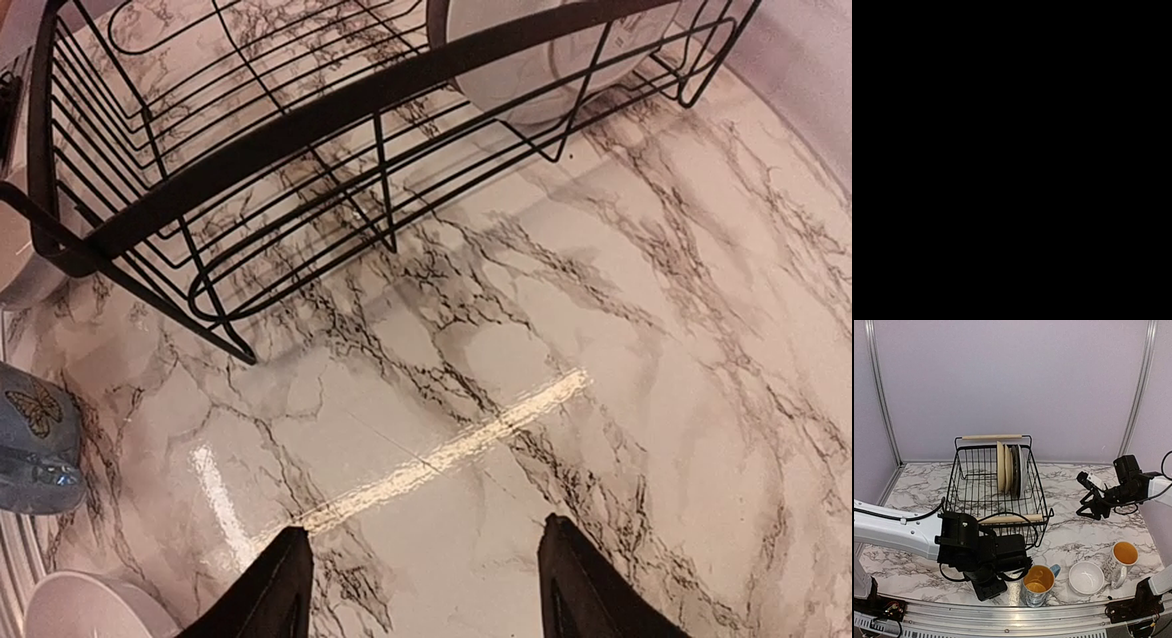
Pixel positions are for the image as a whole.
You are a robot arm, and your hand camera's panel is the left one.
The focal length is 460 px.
1. How far to the left or right of where the gripper is pointing is the grey butterfly mug seen at x=33, y=439?
9 inches to the left
2. Determine whether the plate seen at x=533, y=66 is positioned to the right of the gripper in the frame. True or false?
True
3. How much should the hand move in the plane normal to the approach direction to point right at the bowl seen at x=81, y=605?
8 inches to the left, 6 inches down
